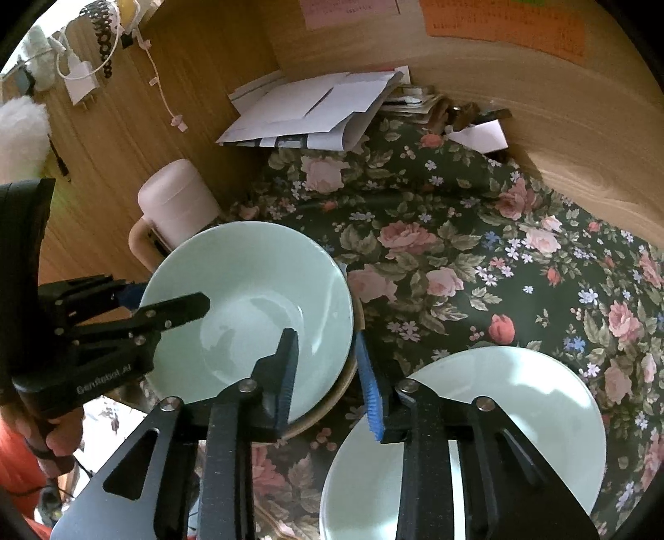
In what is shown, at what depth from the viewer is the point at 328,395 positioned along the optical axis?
0.397 feet

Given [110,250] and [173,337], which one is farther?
[110,250]

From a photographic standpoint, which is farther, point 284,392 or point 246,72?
point 246,72

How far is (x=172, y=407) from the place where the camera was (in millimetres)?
63

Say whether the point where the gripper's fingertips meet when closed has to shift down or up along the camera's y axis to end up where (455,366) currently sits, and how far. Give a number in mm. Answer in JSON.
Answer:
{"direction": "down", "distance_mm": 20}

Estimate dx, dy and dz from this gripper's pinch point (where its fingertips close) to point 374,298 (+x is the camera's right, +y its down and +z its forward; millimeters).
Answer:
(43, -15, 96)

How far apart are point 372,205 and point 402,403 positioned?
0.875 feet

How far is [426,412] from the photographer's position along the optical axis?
0.212 feet

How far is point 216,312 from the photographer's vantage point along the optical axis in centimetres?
17.4

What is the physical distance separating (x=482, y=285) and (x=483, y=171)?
4.80 inches

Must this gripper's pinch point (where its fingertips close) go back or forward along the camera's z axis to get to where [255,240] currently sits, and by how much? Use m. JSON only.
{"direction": "forward", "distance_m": 0.033}

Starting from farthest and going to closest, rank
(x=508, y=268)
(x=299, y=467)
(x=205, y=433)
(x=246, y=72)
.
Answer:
(x=246, y=72), (x=508, y=268), (x=299, y=467), (x=205, y=433)

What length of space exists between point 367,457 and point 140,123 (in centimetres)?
40.0

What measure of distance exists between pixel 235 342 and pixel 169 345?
0.159 ft

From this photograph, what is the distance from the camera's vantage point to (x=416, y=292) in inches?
8.62

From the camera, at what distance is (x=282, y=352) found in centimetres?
9.8

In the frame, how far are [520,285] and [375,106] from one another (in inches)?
8.71

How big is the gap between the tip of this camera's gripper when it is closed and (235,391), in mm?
62

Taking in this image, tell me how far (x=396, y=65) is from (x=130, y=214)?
0.404 metres

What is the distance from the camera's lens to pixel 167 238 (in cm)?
26.2

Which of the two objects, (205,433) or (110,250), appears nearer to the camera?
(205,433)

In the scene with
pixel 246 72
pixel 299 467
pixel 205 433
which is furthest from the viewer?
pixel 246 72

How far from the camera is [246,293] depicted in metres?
0.176

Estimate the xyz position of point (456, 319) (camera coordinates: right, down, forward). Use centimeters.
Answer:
(11.0, 3.7, 19.3)

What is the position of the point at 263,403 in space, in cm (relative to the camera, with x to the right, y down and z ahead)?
(-2.0, 4.1, 7.3)

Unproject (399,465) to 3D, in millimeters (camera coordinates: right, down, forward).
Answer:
(48, 125, 129)

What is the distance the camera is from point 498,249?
21.6 centimetres
